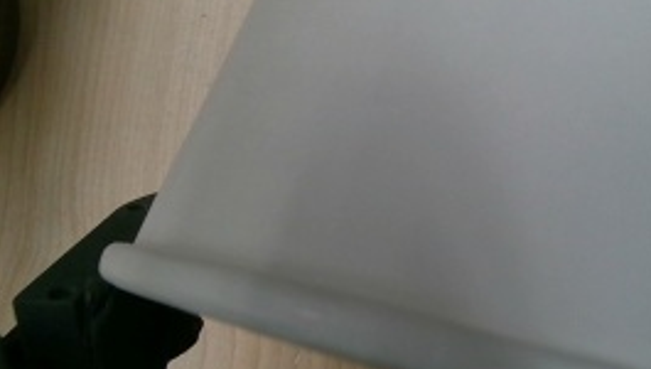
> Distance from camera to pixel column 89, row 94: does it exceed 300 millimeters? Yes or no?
No.
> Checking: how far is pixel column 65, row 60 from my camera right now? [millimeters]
Depth: 194 millimeters.
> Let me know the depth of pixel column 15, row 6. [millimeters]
192 millimeters.
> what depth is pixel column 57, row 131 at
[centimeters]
I'd say 19.2 centimeters.
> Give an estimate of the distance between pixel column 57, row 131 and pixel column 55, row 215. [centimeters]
About 2.9 centimeters, straight-line.
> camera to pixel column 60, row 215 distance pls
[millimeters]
Close to 191 millimeters.
